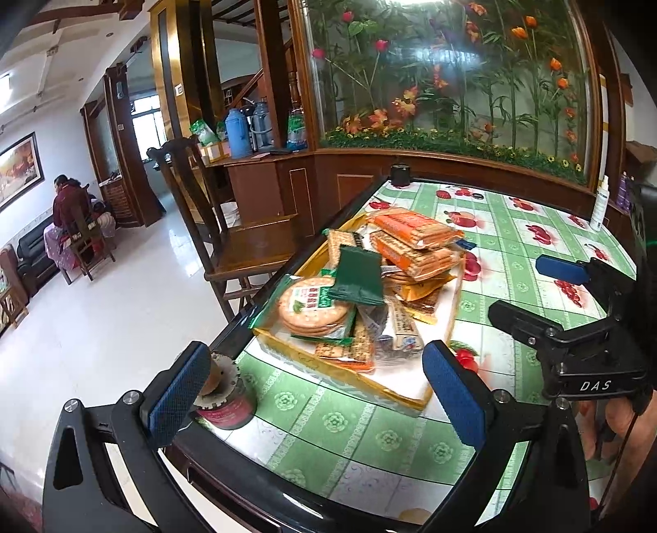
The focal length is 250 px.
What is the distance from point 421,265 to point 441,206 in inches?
15.62

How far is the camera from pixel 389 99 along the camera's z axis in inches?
44.59

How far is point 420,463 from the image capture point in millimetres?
149

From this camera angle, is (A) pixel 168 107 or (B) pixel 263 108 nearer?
(B) pixel 263 108

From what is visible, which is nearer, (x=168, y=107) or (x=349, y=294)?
(x=349, y=294)

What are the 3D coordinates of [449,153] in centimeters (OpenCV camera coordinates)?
(74.4, -64.2, 115.8)

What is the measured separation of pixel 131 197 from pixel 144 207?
0.924ft

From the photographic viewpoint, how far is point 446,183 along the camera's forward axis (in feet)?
2.20

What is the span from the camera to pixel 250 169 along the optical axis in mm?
1537

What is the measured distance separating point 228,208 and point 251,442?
1.95 m

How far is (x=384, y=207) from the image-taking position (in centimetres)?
56.3

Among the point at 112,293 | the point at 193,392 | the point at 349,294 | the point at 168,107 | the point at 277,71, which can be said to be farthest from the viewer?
the point at 112,293

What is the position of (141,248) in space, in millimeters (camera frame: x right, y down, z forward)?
(-2049, -239, 2456)

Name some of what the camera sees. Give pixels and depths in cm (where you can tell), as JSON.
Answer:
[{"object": "dark green pack", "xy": [357, 275], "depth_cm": 24.9}, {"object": "white spray bottle", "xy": [600, 203]}, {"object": "round-cracker pack", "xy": [312, 310], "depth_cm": 23.7}, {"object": "wooden chair", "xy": [230, 242], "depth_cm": 112.0}, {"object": "shallow yellow tray", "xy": [361, 383], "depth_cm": 19.3}, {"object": "cork stopper", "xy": [224, 394], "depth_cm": 17.3}]

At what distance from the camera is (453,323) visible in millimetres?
267

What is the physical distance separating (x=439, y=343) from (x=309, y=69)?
1.65 meters

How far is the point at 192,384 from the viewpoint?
3.39 inches

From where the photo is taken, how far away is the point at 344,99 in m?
1.26
